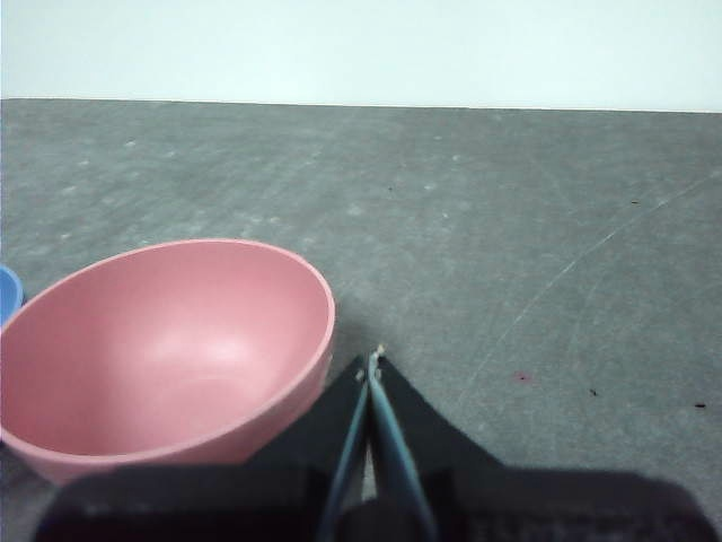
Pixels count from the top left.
Does the photo show an empty red bowl? Return a boolean.
True

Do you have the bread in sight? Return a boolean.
False

